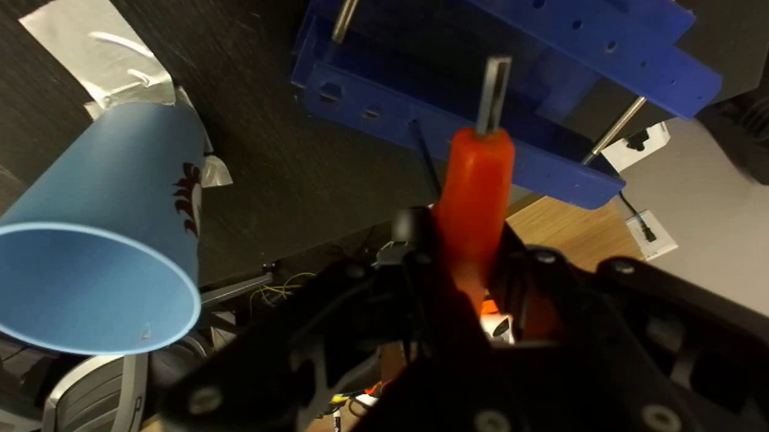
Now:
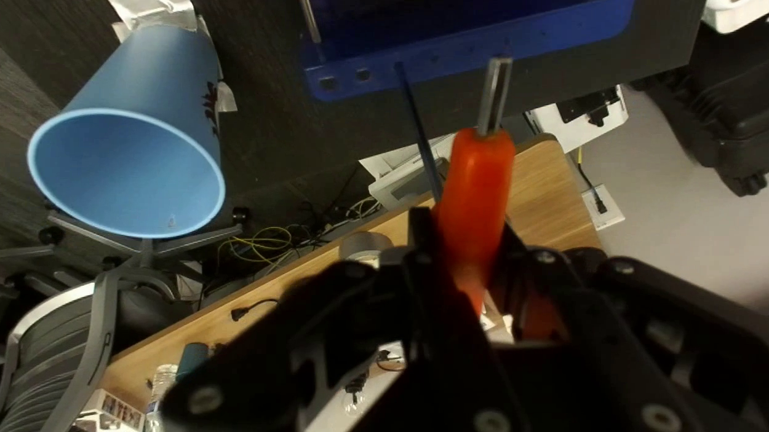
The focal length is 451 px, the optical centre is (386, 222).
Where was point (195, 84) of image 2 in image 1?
[166, 171]
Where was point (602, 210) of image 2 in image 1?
[651, 238]
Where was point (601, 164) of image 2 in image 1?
[645, 190]
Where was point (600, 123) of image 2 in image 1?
[640, 147]
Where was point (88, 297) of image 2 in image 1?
[121, 359]
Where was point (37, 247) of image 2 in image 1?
hidden
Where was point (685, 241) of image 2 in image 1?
[749, 268]
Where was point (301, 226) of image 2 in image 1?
hidden
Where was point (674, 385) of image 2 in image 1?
on the gripper
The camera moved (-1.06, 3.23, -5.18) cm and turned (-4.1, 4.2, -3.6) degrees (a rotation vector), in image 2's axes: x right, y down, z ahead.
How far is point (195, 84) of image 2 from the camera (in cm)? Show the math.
Same point in image 1: (166, 171)
Lens distortion: small
With the camera's turn undone = (166, 171) rotated by (4.1, -4.2, 3.6) degrees = (125, 120)
Disparity in x = 125 - 195 = -70 px
Pixels from centre = 125 - 386 = -261 px
Depth = (focal length * move right - pixels from centre * move ahead) / disparity = (451 * (-1.06) - (-261) * (-5.18)) / (-70) = (-478.06 - 1351.98) / (-70) = -1830.04 / (-70) = 26.1 cm
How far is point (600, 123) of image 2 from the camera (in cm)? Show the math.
Same point in image 1: (640, 147)
Lens distortion: small
With the camera's turn undone = (640, 147) rotated by (4.1, -4.2, 3.6) degrees = (606, 132)
Disparity in y = 132 - 123 = 9 px, too small to triangulate
Depth by eye ≈ 106.5 cm
